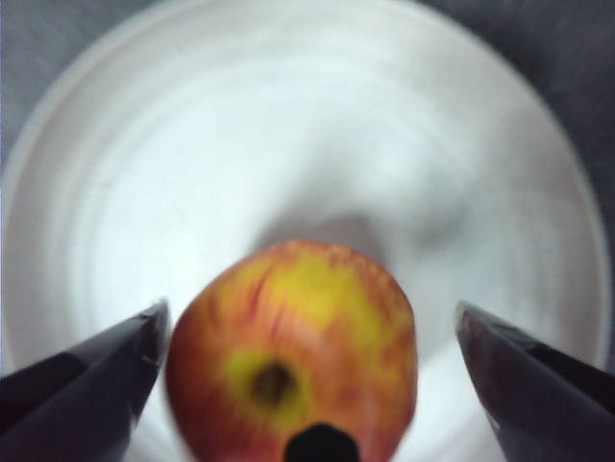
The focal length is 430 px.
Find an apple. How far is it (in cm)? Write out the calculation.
Pixel: (299, 357)
Opposite edges: (169, 351), (415, 351)
Size in the image = 415 - 169 = 246 px
Actual size ≈ 6.1 cm
Depth = focal length × actual size / size in the image = 430 × 6.1 / 246 = 10.7 cm
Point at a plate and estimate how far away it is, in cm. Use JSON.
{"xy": [289, 115], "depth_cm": 15.8}
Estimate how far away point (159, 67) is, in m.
0.144
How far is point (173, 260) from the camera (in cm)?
16.5
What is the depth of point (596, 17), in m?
0.147
